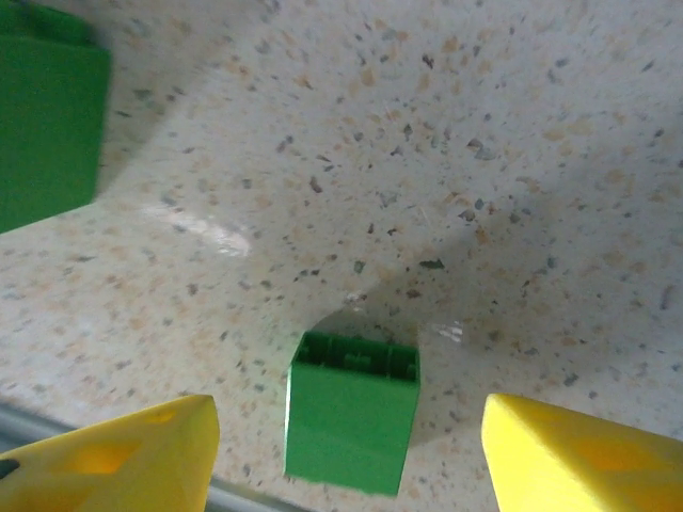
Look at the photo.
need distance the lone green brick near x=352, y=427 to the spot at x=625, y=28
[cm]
Estimated: 10.3 cm.
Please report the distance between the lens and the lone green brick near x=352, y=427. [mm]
Depth: 104 mm.
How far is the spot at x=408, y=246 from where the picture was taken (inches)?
Somewhere near 4.0 in.
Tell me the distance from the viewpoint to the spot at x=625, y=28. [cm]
About 7.8 cm from the camera.
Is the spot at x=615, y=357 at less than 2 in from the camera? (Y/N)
N
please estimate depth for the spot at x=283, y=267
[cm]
The depth is 10.8 cm.
